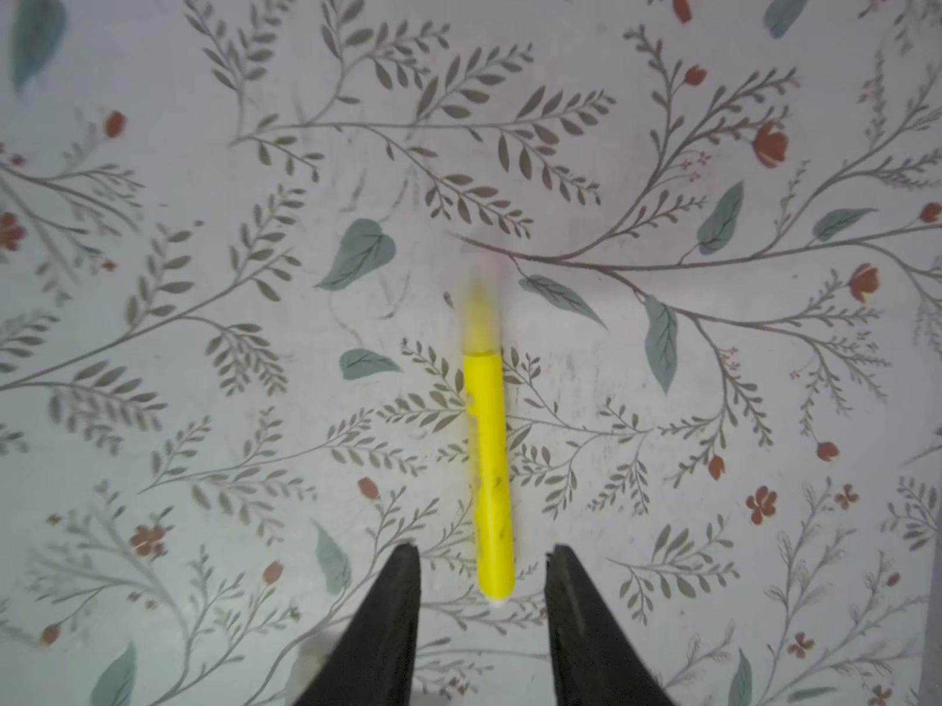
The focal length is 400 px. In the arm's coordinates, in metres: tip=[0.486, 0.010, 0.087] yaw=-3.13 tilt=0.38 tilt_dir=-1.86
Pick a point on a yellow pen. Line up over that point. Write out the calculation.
Yellow pen: at (482, 322)
Where the gripper would land: (459, 454)
Offset right in the picture ≈ 0.009 m
Offset up in the picture ≈ 0.051 m
Picture right, in the arm's axes = (cos(yaw), sin(yaw)) = (cos(-3.13), sin(-3.13)) = (-1.000, -0.012)
Picture up, in the arm's axes = (-sin(yaw), cos(yaw)) = (0.012, -1.000)
Move = offset right × picture right + offset up × picture up = 0.009 × (-1.000, -0.012) + 0.051 × (0.012, -1.000) = (-0.008, -0.051) m
New position = tip + move = (0.486, 0.010) + (-0.008, -0.051) = (0.478, -0.041) m
Distance to move = √((-0.008)² + (-0.051)²) = 0.052 m
Already lined up (within 0.02 m)? 0.052 ≥ 0.02, so no
